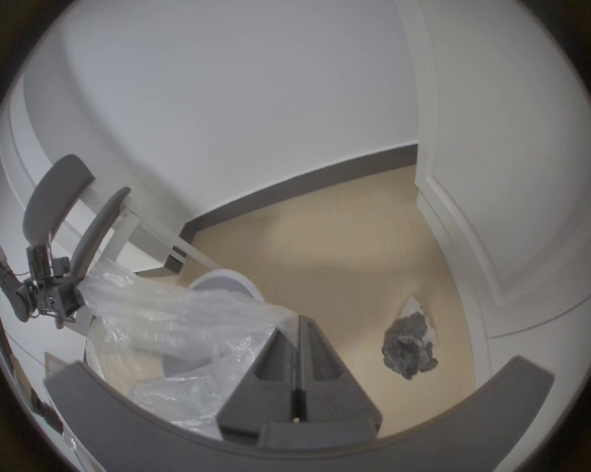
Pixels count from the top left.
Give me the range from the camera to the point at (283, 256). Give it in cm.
51.5
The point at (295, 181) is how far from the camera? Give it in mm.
612
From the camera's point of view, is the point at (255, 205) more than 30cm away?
Yes.
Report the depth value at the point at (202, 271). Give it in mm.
641
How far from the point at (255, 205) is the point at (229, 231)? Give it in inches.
7.2
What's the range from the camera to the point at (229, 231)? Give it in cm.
73.0
